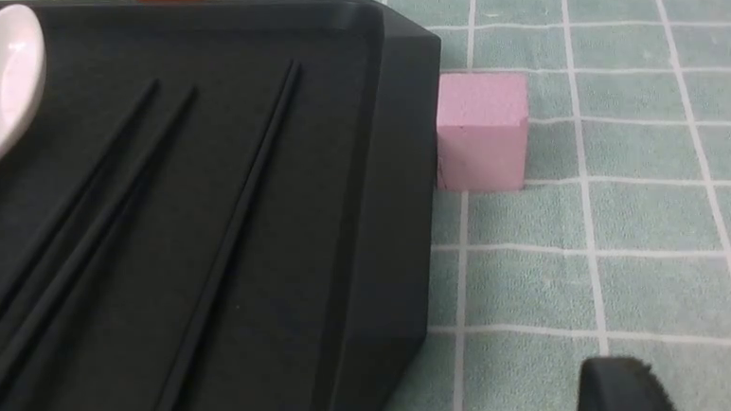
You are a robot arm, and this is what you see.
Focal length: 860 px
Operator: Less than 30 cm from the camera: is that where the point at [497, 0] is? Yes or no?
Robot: No.
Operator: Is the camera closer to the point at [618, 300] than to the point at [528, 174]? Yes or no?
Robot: Yes.
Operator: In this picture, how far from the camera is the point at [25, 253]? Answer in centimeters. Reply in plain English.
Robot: It's 33.1 cm away.
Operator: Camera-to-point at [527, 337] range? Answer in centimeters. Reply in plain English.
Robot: Roughly 30.5 cm from the viewpoint.
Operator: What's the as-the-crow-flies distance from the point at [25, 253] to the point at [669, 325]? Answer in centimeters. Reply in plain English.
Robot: Estimated: 24.1 cm.
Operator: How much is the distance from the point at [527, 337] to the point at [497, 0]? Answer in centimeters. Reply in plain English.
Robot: approx 23.2 cm
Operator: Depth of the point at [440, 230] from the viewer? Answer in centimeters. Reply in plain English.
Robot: I'd estimate 34.7 cm.
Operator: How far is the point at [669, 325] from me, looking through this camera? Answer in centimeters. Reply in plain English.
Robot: Approximately 30.5 cm.
